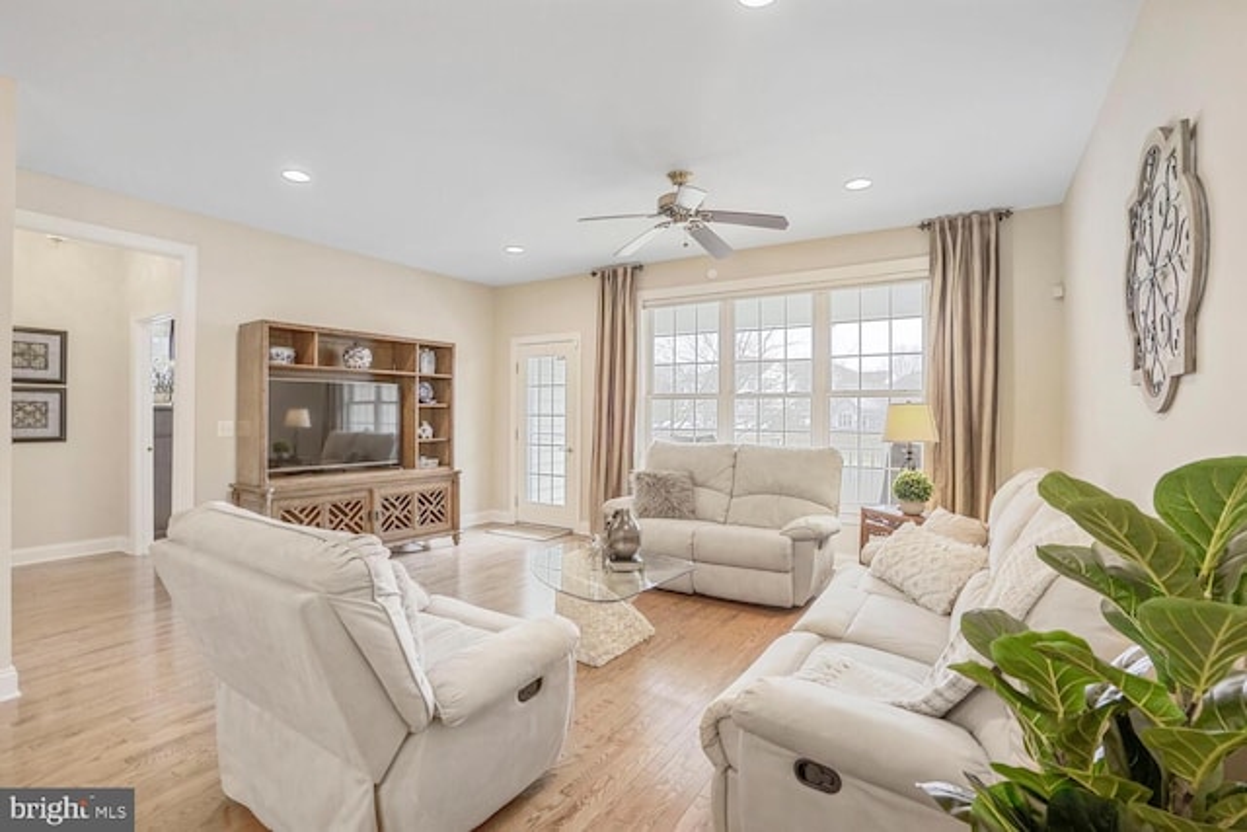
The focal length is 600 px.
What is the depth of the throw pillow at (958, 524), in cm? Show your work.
Opposite edges: (925, 517), (987, 536)
Actual span ≈ 33.3 cm
Span in the image = √((987 − 925)² + (536 − 517)²) = 65 px
Depth = focal length × actual span / span in the image = 600 × 33.3 / 65 = 307.4 cm
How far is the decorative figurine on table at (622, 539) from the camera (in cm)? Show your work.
Opposite edges: (622, 507), (623, 570)
Actual span ≈ 35.6 cm
Span in the image = √((623 − 622)² + (570 − 507)²) = 63 px
Depth = focal length × actual span / span in the image = 600 × 35.6 / 63 = 339.0 cm
